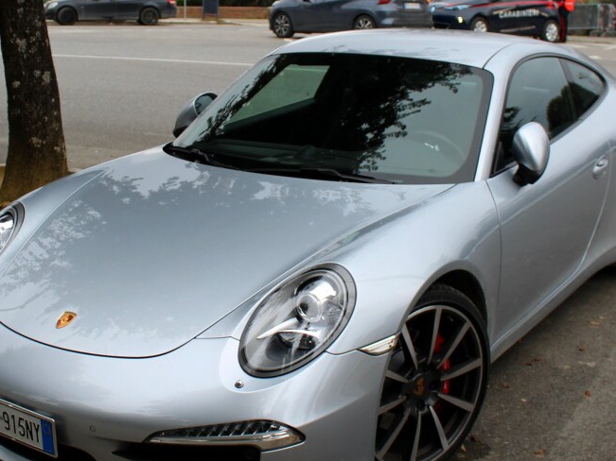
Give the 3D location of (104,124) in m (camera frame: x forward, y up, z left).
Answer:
(10.36, 1.12, 2.15)

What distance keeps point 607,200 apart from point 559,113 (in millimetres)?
513

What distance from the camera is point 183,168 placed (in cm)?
420

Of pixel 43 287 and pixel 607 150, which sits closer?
pixel 43 287

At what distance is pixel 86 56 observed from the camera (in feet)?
57.5

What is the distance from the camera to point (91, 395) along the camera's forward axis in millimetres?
2926

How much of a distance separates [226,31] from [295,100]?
23.9 meters

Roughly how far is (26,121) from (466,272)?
11.9ft

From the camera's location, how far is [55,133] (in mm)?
6338

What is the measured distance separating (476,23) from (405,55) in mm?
19784

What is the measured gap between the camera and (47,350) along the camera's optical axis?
3.09m

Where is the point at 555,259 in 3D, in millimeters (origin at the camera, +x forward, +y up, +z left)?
(4406, -123, -1073)

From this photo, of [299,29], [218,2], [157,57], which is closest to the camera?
[157,57]

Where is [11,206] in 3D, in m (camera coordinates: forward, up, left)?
(4.12, 0.10, 1.24)

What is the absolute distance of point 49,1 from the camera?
34.2 m

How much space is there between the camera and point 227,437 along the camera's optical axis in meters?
2.88

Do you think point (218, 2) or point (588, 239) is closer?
point (588, 239)

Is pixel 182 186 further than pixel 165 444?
Yes

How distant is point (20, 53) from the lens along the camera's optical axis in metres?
6.06

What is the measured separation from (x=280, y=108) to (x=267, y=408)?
1.97 m

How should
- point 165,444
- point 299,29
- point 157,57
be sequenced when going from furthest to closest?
1. point 299,29
2. point 157,57
3. point 165,444

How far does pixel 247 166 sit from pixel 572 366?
67.0 inches

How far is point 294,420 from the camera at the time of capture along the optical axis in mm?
2908
